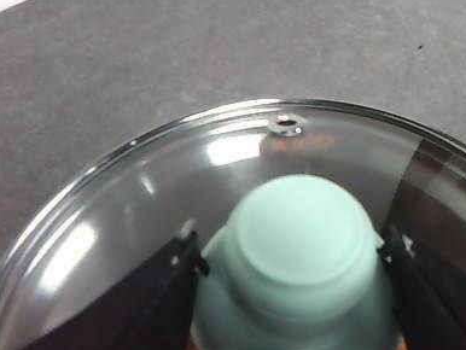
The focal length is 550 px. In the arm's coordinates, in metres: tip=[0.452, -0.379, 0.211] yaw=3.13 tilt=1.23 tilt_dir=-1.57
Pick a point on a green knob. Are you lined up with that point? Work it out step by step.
Green knob: pixel (298, 269)
Spot straight below the gripper: (299, 245)
Gap right in the image ≈ -0.001 m
Gap up in the image ≈ -0.014 m
Image right, in the arm's axes = (cos(yaw), sin(yaw)) = (cos(3.13), sin(3.13)) = (-1.000, 0.012)
Image up, in the arm's axes = (-sin(yaw), cos(yaw)) = (-0.012, -1.000)
Move = gap right × image right + gap up × image up = -0.001 × (-1.000, 0.012) + (-0.014) × (-0.012, -1.000) = (0.001, 0.014) m
New position = tip + move = (0.452, -0.379) + (0.001, 0.014) = (0.453, -0.365) m
Distance to move = √(0.001² + 0.014²) = 0.014 m
Lined up (within 0.02 m)? 0.014 < 0.02, so yes
